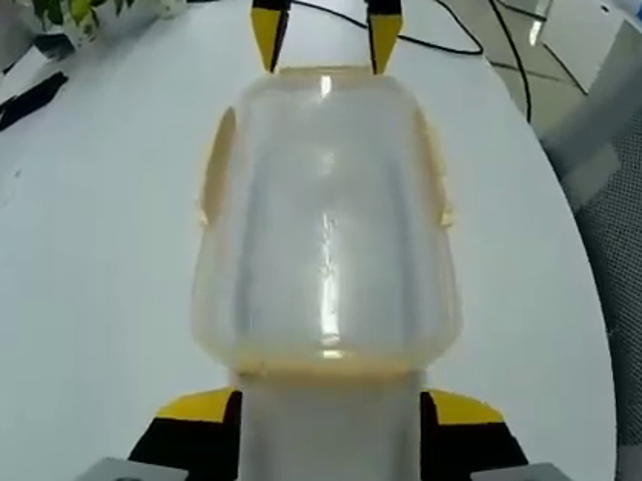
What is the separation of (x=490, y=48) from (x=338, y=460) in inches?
101.65

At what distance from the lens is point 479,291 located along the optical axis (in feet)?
0.632

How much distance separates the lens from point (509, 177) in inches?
9.35

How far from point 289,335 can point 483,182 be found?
187 mm

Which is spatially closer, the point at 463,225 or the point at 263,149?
the point at 463,225

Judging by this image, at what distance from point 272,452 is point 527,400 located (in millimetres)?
157

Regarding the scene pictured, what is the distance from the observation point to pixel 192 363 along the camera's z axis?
0.176 m

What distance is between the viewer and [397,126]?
0.871ft

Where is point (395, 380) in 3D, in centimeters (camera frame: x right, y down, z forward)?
(4.2, 7.9, 16.9)

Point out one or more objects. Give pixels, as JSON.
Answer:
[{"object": "round white tabletop", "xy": [45, 278]}]

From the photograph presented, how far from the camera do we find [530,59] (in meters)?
1.818

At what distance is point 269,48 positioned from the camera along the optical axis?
0.612ft

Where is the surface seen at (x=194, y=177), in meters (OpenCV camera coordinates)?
(-0.102, -0.050, 0.245)

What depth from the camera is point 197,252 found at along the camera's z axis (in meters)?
0.212

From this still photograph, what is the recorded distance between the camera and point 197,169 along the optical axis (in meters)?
0.248

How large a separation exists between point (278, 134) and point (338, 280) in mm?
138

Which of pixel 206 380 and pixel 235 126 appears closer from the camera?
pixel 206 380

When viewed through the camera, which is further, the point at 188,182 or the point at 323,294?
the point at 188,182
